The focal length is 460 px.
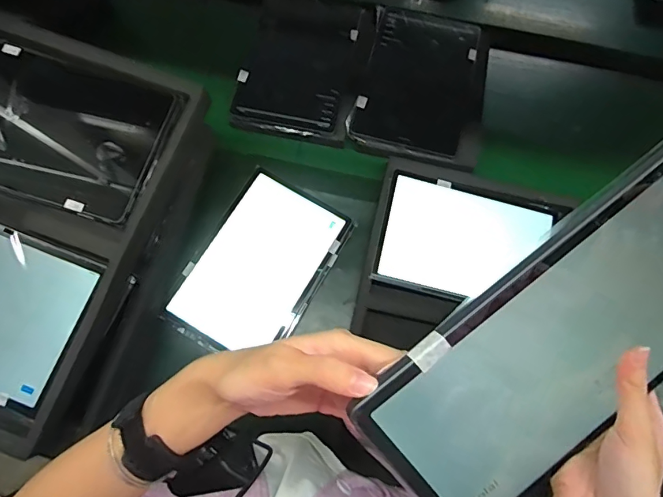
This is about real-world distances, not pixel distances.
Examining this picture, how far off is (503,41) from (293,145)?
0.424m

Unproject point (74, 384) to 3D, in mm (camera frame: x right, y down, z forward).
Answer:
(-274, 146, 490)

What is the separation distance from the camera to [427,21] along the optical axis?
78.8 cm

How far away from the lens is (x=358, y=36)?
76.2 cm

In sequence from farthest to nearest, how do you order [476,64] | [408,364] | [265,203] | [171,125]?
[476,64] → [265,203] → [171,125] → [408,364]

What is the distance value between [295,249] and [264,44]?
1.194 feet

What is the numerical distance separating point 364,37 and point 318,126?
0.190 meters

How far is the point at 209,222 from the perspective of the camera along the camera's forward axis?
0.658 m

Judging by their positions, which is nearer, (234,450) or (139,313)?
(234,450)

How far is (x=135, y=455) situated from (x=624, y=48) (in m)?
1.022

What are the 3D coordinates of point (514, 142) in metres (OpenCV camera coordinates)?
(0.291, -0.168, 0.722)

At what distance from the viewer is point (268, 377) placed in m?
0.250

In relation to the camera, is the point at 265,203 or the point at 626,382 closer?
the point at 626,382

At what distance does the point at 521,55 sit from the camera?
79.8 cm

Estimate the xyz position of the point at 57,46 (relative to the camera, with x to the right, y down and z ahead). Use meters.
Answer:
(-0.326, -0.240, 0.539)

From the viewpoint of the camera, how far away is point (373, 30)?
2.502ft

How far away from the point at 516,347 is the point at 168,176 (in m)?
0.482

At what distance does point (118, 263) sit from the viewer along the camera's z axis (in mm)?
486

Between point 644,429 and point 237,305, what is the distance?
0.486m

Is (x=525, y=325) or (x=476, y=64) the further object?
(x=476, y=64)

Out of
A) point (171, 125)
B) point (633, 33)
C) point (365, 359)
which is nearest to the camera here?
point (365, 359)

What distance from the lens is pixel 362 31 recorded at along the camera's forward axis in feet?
2.502

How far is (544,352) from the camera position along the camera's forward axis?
565 mm
